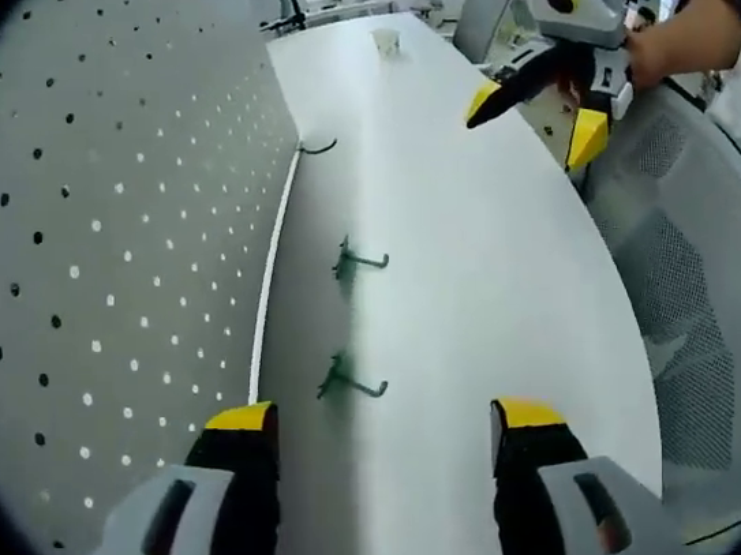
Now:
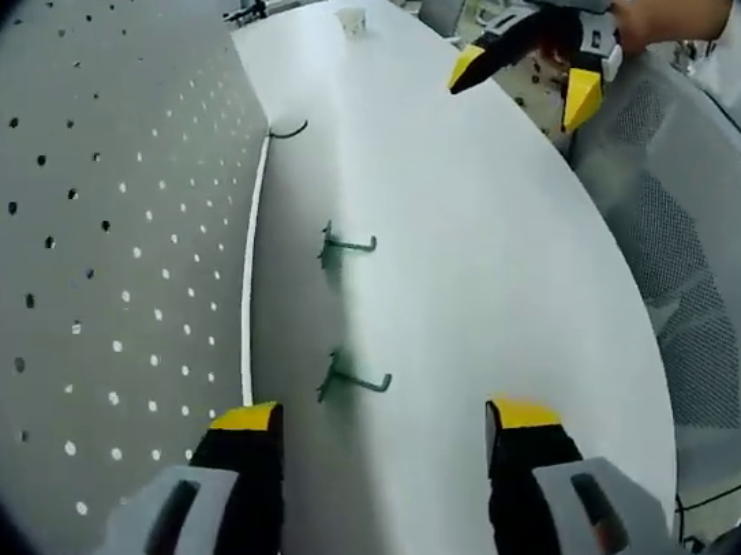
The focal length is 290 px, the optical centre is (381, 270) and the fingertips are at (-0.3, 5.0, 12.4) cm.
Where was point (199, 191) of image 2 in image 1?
[230, 198]
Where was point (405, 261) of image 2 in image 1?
[415, 275]
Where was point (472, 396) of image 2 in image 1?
[467, 407]
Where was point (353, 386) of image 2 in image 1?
[351, 389]
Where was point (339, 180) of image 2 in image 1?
[360, 196]
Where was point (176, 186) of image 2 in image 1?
[208, 191]
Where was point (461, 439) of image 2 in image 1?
[459, 445]
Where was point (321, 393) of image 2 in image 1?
[321, 391]
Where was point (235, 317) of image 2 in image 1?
[249, 333]
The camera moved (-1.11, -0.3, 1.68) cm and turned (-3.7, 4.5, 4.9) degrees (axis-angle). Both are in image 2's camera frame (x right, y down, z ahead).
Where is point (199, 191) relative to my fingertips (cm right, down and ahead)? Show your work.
Same point in image 1: (230, 198)
Lens distortion: too large to triangulate
Depth ≈ 18.3 cm
Right of the camera ≈ -13.9 cm
Down from the camera ≈ -6.0 cm
Offset = (right, down, depth) - fingertips = (-13.9, -6.0, 18.3) - (-0.3, 5.0, 12.4) = (-13.6, -11.0, 5.9) cm
Between the fingers? no
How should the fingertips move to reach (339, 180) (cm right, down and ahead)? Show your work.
Same point in image 1: (360, 196)
Lens distortion: too large to triangulate
Depth ≈ 28.9 cm
Right of the camera ≈ -4.4 cm
Down from the camera ≈ -9.3 cm
Offset = (right, down, depth) - fingertips = (-4.4, -9.3, 28.9) - (-0.3, 5.0, 12.4) = (-4.1, -14.3, 16.5) cm
Between the fingers? no
